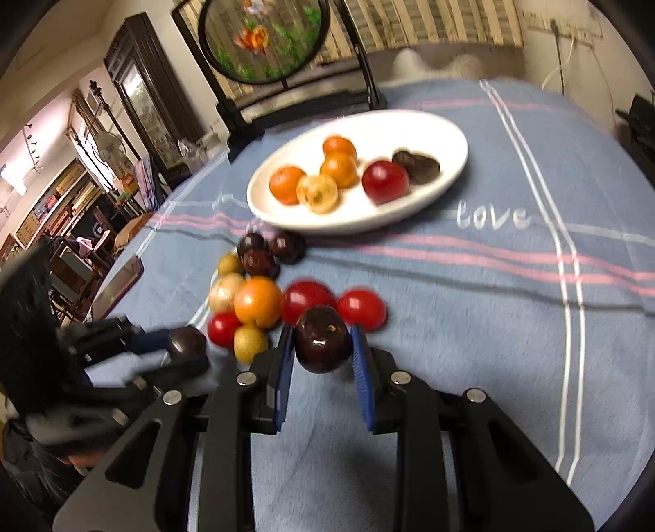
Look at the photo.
Query: Looking at this photo, what's the depth of the spot at pixel (513, 186)?
(A) 6.5 centimetres
(B) 10.7 centimetres
(C) 28.5 centimetres
(D) 17.4 centimetres
Result: (D) 17.4 centimetres
Query: In three-dimensional space, how far apart are the spot at pixel (513, 186) and the spot at pixel (309, 407)?
(A) 46.8 centimetres
(B) 89.1 centimetres
(C) 24.6 centimetres
Result: (C) 24.6 centimetres
Query: Quick one: depth of the spot at pixel (309, 407)?
(A) 9.6 centimetres
(B) 13.7 centimetres
Result: (B) 13.7 centimetres
Query: Find the distance between the spot at pixel (376, 301) and the camera.
(A) 14.7 centimetres
(B) 7.6 centimetres
(C) 55.8 centimetres
(D) 28.7 centimetres
Result: (A) 14.7 centimetres
Query: How much further from the lens than the spot at pixel (297, 192) is the spot at pixel (204, 223)?
(A) 20.0 centimetres
(B) 11.4 centimetres
Result: (B) 11.4 centimetres
Query: Let me know the depth of the spot at pixel (148, 376).
(A) 11.1 centimetres
(B) 5.2 centimetres
(C) 2.4 centimetres
Result: (A) 11.1 centimetres
Query: The spot at pixel (298, 243) is how far from the camera?
(A) 42.0 centimetres
(B) 21.6 centimetres
(C) 11.1 centimetres
Result: (B) 21.6 centimetres
